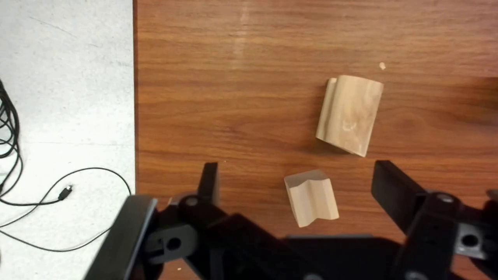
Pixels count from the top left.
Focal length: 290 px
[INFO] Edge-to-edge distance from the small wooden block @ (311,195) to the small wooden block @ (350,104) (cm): 2
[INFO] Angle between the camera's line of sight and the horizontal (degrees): 82
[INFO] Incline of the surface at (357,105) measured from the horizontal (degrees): 6
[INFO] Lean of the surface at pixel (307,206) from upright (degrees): 69
